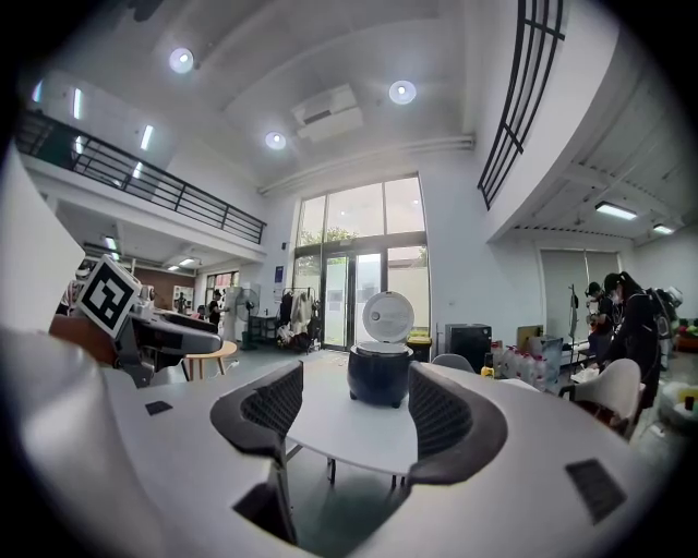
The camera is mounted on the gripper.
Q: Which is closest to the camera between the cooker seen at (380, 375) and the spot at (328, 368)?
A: cooker seen at (380, 375)
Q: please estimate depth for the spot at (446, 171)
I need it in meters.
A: 3.632
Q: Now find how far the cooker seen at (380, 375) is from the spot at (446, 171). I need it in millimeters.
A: 5182
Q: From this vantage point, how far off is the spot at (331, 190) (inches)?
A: 206.7
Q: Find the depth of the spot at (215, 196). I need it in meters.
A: 3.940
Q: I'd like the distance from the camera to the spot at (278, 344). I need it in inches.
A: 177.4
